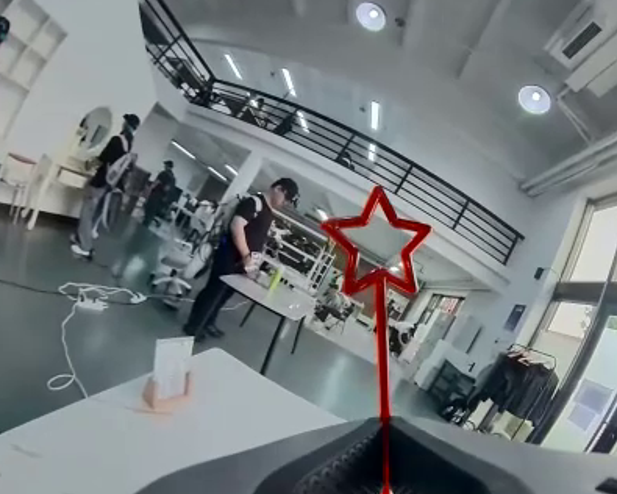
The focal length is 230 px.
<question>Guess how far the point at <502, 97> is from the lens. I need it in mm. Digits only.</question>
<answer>3392</answer>
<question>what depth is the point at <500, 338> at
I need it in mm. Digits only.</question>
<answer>2634</answer>
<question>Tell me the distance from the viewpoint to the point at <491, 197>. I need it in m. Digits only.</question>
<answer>3.907</answer>
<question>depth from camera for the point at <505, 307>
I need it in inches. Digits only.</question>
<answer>116.0</answer>
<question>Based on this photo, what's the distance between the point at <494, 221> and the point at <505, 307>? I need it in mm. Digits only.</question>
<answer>1790</answer>
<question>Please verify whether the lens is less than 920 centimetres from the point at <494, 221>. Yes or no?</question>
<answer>yes</answer>
